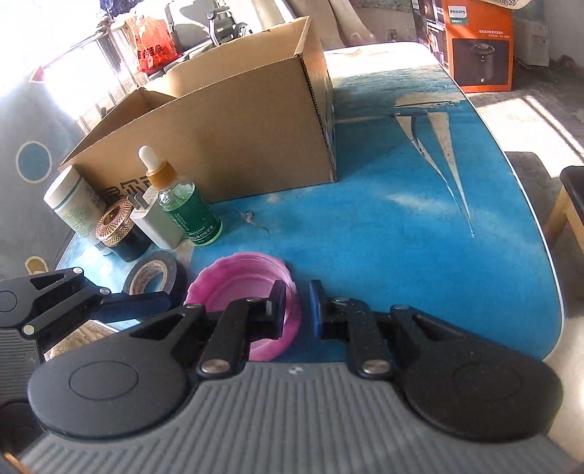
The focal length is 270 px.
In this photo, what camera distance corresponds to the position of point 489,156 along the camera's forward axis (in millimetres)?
203

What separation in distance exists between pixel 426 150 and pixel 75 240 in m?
0.51

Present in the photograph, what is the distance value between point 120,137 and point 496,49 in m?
1.57

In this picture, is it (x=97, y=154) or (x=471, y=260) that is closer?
(x=471, y=260)

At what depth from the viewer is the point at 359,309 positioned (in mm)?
91

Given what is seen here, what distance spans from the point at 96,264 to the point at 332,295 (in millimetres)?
295

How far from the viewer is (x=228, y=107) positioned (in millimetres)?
186

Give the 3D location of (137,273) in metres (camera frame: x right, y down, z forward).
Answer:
(-0.147, 0.046, 0.219)

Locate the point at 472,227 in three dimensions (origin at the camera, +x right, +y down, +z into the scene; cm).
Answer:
(12.7, 0.2, 16.8)

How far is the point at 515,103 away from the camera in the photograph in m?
0.96

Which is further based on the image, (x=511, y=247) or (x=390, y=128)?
(x=390, y=128)

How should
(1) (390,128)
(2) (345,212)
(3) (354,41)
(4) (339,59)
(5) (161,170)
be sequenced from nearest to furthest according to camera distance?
(5) (161,170) → (2) (345,212) → (1) (390,128) → (4) (339,59) → (3) (354,41)

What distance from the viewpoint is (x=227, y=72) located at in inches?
14.27

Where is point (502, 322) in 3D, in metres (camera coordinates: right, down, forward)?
(0.123, 0.059, 0.121)

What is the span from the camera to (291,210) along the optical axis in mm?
232

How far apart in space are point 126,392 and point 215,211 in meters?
0.23

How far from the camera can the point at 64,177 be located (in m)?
0.21

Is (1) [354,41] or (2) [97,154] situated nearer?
(2) [97,154]

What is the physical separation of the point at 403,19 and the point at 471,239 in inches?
78.17

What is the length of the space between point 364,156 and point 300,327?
0.17m

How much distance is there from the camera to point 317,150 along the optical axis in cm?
21.1

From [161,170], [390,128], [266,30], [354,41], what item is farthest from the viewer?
[354,41]

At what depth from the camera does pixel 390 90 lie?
32.5 cm
